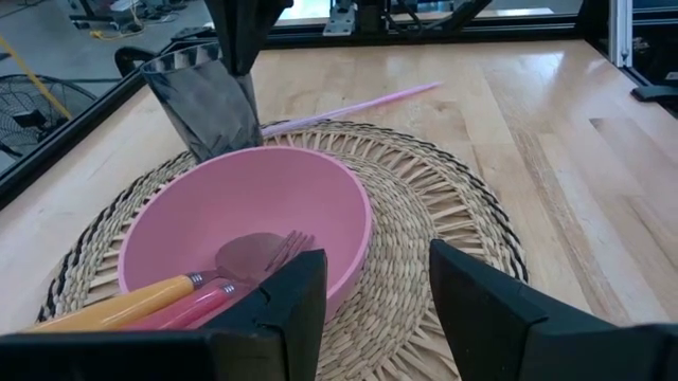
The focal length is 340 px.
<question>I'd like the distance from the camera to the spot at x=97, y=32.</question>
<answer>348.5 centimetres</answer>
<question>I'd like the distance from the camera to the spot at x=208, y=267.</question>
<answer>24.6 centimetres</answer>
<question>I'd like the distance from the camera to the spot at x=334, y=235.</question>
<answer>24.9 centimetres</answer>
<question>I'd like the distance from the camera to the spot at x=366, y=229.</question>
<answer>19.0 centimetres</answer>
